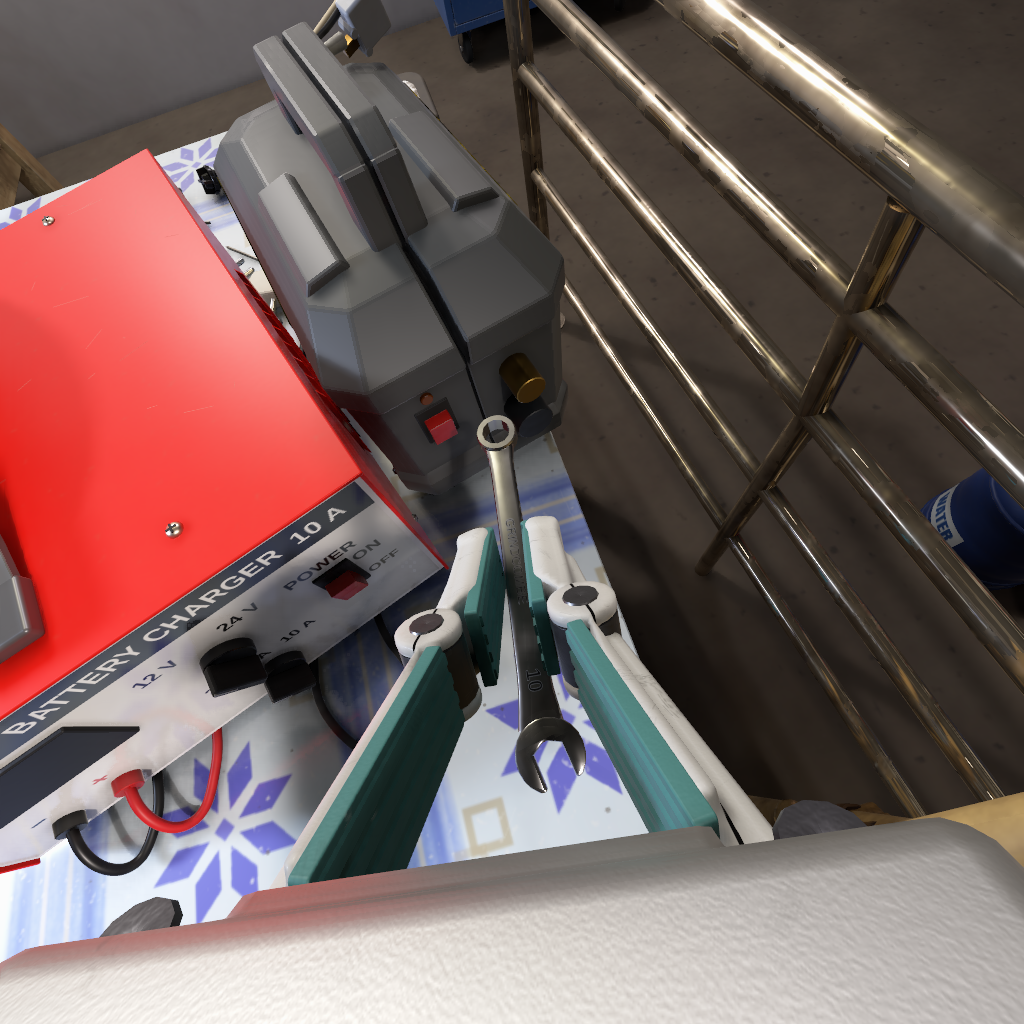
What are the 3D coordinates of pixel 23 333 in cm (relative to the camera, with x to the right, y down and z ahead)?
(-25.4, -9.3, 26.4)

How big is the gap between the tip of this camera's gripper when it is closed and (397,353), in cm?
12.5

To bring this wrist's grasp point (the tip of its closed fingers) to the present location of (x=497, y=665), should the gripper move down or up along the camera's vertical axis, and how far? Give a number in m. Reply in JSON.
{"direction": "down", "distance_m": 0.021}

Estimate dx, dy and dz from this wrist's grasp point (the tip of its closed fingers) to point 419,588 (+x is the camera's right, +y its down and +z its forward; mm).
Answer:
(-61, 29, 162)

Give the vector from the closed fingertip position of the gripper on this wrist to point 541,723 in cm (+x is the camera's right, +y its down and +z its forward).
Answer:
(0.9, 4.9, -0.5)

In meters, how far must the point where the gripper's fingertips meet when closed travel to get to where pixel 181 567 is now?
0.130

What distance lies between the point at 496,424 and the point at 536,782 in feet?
0.443

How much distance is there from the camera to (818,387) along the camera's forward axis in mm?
467

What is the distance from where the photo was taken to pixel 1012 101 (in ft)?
4.555

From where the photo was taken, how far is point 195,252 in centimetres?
26.9

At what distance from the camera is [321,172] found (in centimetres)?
26.0

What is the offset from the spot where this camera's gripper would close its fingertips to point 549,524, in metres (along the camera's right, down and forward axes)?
(0.012, -0.017, 0.001)

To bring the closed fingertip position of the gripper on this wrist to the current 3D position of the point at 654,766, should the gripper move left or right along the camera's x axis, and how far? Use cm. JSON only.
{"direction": "right", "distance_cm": 2.1}

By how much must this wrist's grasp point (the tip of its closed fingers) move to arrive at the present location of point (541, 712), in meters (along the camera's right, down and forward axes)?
(0.009, 0.046, -0.003)

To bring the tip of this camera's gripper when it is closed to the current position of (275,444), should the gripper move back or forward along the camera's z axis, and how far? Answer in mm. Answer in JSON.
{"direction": "forward", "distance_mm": 41}

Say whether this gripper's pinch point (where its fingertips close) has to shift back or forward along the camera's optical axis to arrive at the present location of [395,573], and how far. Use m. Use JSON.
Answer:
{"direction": "forward", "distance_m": 0.118}

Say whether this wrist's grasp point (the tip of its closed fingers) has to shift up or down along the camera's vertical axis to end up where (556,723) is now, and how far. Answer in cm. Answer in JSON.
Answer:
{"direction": "down", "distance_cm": 4.8}

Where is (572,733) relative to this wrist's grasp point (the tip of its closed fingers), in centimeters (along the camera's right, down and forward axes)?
(1.9, 5.1, -0.7)
